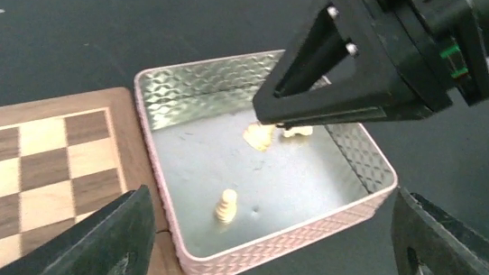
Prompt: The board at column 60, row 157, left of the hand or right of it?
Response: Pretty sure it's left.

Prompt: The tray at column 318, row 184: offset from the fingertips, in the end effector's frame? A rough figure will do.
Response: In the gripper's frame, the offset from the fingertips to the tray at column 318, row 184 is 4 centimeters to the right, 14 centimeters down and 17 centimeters forward.

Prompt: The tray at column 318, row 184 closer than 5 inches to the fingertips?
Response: no

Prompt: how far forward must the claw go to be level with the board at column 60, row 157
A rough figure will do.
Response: Approx. 13 centimeters.

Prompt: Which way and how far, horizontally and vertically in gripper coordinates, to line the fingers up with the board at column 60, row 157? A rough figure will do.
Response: You'd move 16 centimeters to the left and 8 centimeters down.

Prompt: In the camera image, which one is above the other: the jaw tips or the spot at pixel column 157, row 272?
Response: The jaw tips appear above the spot at pixel column 157, row 272 in the camera image.

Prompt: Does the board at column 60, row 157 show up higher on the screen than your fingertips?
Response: Yes.

